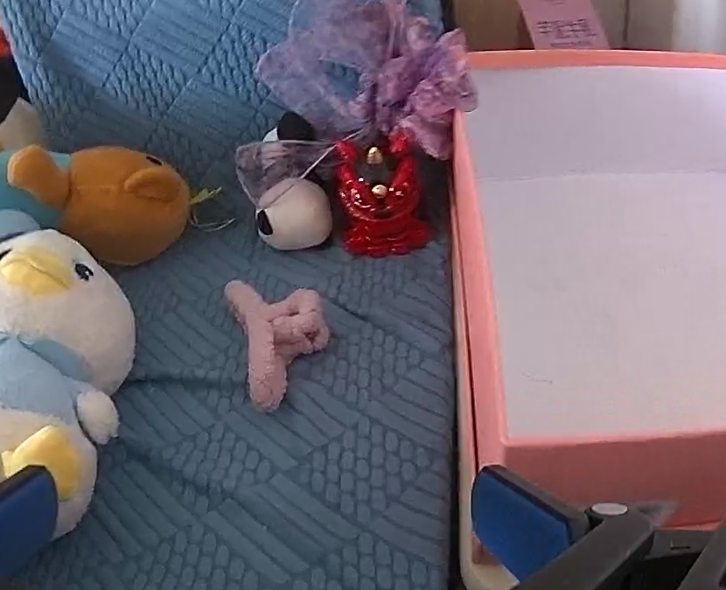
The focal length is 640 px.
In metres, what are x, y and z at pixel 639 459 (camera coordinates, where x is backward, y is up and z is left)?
(-0.236, -0.064, -0.113)

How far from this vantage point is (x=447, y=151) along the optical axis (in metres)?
0.431

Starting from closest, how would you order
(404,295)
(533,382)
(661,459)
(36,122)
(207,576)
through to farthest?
(661,459)
(207,576)
(533,382)
(404,295)
(36,122)

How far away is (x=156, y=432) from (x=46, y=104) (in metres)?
0.304

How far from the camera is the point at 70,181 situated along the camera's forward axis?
438 mm

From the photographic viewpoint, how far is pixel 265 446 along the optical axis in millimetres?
370

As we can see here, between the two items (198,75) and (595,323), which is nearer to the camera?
(595,323)

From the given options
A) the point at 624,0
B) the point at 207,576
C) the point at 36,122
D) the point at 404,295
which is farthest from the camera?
the point at 624,0

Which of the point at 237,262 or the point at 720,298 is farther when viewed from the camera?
the point at 237,262

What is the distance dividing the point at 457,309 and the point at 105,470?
254 millimetres

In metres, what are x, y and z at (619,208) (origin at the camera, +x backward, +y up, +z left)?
(-0.485, 0.069, -0.206)

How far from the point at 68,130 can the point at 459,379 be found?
0.383m

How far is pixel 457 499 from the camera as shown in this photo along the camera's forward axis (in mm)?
345

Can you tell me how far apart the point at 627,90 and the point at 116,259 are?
42.2cm

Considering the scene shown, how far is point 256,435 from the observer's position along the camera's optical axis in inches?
14.79

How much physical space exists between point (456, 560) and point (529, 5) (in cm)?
105.5

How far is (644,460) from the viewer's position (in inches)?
9.34

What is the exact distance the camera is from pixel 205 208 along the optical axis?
53.0cm

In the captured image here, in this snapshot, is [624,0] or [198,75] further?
[624,0]

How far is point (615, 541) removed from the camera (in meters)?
0.080

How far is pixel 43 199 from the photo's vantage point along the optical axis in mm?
421

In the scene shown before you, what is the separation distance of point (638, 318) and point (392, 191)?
0.619ft

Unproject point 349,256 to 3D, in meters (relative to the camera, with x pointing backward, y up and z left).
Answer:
(-0.478, 0.028, 0.010)
